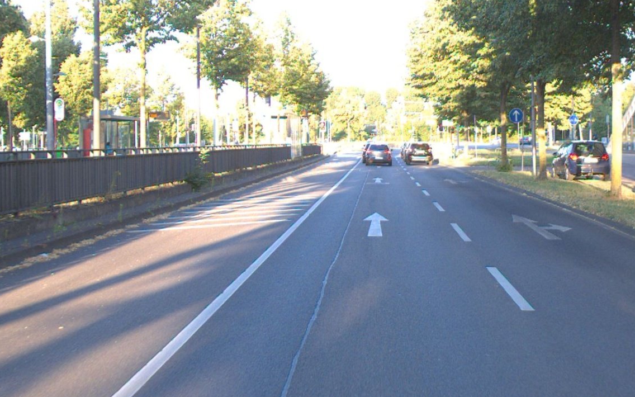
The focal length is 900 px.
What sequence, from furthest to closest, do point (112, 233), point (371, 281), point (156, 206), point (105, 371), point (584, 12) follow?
point (584, 12), point (156, 206), point (112, 233), point (371, 281), point (105, 371)

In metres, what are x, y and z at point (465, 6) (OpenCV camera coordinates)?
(3.64, -4.50, 21.79)

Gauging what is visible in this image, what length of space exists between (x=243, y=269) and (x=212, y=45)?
20582 mm

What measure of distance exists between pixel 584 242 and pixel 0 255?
8.89 metres

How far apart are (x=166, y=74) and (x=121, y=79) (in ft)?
36.8

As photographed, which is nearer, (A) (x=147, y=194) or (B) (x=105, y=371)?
(B) (x=105, y=371)

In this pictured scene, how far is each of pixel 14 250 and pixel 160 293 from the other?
3.72 metres

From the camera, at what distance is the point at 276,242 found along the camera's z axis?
14635 millimetres

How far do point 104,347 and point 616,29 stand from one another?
58.6ft

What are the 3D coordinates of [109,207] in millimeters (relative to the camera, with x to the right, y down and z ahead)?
(-3952, 151, 17727)

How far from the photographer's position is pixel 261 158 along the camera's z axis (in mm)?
40742

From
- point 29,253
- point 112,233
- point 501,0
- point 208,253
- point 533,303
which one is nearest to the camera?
point 533,303

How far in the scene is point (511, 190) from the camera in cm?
3017

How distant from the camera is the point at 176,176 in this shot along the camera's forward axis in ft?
78.6

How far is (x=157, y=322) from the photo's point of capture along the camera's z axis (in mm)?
8233

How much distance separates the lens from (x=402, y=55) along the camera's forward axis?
62.0m

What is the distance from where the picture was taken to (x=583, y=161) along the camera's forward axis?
3523 centimetres

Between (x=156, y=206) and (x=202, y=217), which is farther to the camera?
(x=156, y=206)

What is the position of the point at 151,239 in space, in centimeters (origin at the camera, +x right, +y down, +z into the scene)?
(-274, 64, 1536)

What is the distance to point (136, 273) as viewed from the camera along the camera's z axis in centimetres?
1141

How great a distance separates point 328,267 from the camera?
11594 mm

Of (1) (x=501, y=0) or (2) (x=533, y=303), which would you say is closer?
(2) (x=533, y=303)

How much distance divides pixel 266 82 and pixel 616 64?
2366cm
